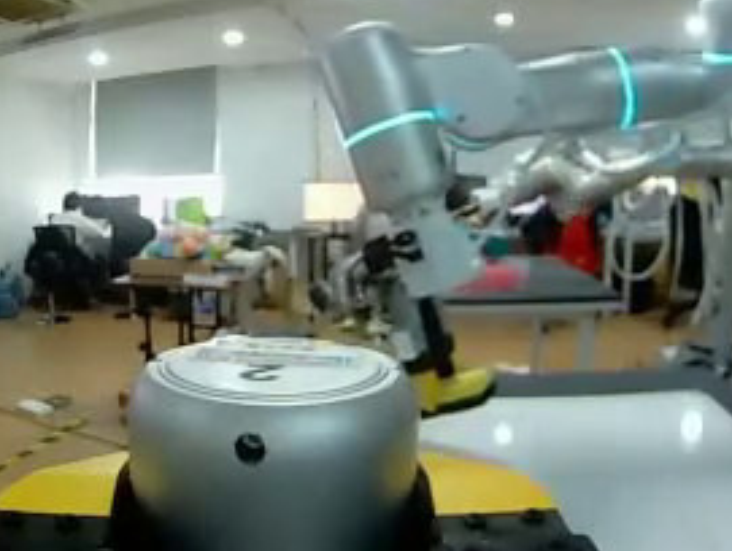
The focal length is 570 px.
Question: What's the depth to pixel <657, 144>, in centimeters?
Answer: roughly 154.6 centimeters

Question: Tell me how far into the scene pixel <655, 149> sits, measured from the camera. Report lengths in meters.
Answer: roughly 1.552 meters

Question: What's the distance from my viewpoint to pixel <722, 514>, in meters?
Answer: roughly 0.422 meters

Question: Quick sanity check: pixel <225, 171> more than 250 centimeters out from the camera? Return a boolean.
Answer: true

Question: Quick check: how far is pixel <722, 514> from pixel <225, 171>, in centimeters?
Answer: roughly 501.6 centimeters

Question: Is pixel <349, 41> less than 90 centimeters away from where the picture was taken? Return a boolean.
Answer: true

